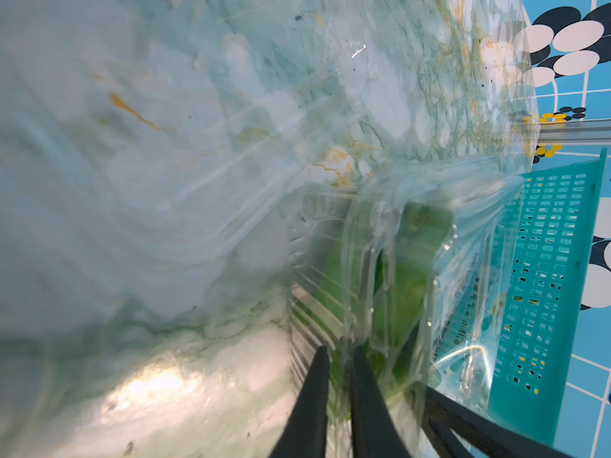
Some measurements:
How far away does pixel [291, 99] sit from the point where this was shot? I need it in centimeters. 10.9 centimeters.
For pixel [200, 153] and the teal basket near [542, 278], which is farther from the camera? The teal basket near [542, 278].
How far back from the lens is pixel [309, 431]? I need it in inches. 2.5 inches.
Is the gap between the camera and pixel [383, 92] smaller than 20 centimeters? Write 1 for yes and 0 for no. 1
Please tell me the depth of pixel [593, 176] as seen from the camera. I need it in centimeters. 25.8 centimeters.
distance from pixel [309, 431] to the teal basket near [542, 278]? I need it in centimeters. 29.7 centimeters.
